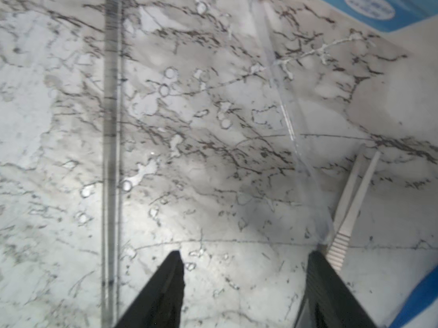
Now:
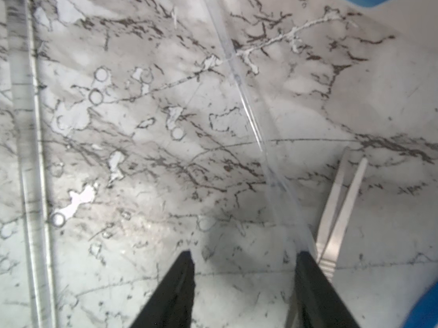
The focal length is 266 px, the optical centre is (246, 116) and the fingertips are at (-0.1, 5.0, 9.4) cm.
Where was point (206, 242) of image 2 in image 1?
[243, 214]
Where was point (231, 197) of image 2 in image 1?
[265, 178]
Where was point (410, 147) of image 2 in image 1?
[417, 148]
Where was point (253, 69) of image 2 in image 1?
[289, 76]
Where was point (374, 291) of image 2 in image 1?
[381, 270]
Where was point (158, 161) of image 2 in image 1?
[208, 144]
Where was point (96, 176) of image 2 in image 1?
[159, 153]
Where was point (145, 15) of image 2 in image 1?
[207, 29]
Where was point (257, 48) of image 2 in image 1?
[293, 59]
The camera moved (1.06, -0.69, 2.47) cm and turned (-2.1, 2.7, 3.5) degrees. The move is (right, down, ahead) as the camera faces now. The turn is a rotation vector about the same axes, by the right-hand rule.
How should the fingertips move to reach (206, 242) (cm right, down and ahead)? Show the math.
Same point in image 1: (243, 214)
Lens distortion: small
With the camera's turn undone = (243, 214) rotated by (2.1, -2.7, -3.5) degrees = (236, 204)
Shift in y = 204 - 242 = -38 px
Pixels from centre = 204 - 116 = 88 px
Depth = (focal length · move down - pixels from centre · move ahead) / shift = (266 · (-0.69) - 88 · 2.47) / (-38) = (-183.54 - 217.36) / (-38) = -400.9 / (-38) = 10.5 cm
Right of the camera ≈ -1.6 cm
Down from the camera ≈ 4.7 cm
From the fingertips = (right, down, depth) - fingertips = (-1.6, 4.7, 10.5) - (-0.1, 5.0, 9.4) = (-1.5, -0.3, 1.1) cm
Between the fingers? maybe
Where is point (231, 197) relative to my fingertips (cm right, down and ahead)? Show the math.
Same point in image 1: (265, 178)
Lens distortion: small
With the camera's turn undone = (265, 178) rotated by (2.1, -2.7, -3.5) degrees = (256, 167)
Shift in y = 167 - 197 = -30 px
Pixels from centre = 167 - 116 = 51 px
Depth = (focal length · move down - pixels from centre · move ahead) / shift = (266 · (-0.69) - 51 · 2.47) / (-30) = (-183.54 - 125.97) / (-30) = -309.51 / (-30) = 10.3 cm
Right of the camera ≈ -0.6 cm
Down from the camera ≈ 2.9 cm
From the fingertips = (right, down, depth) - fingertips = (-0.6, 2.9, 10.3) - (-0.1, 5.0, 9.4) = (-0.5, -2.1, 0.9) cm
Between the fingers? no
